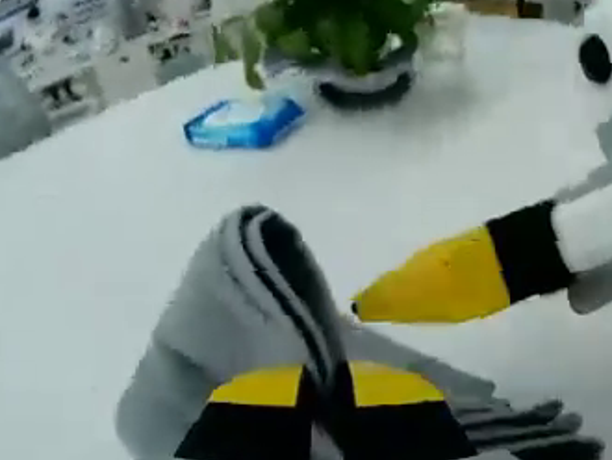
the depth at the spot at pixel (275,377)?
About 105 millimeters from the camera.
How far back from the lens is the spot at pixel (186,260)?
Depth: 372 millimeters.
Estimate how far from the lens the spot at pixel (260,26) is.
549 millimeters or so.
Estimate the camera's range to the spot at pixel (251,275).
Close to 127 millimeters.
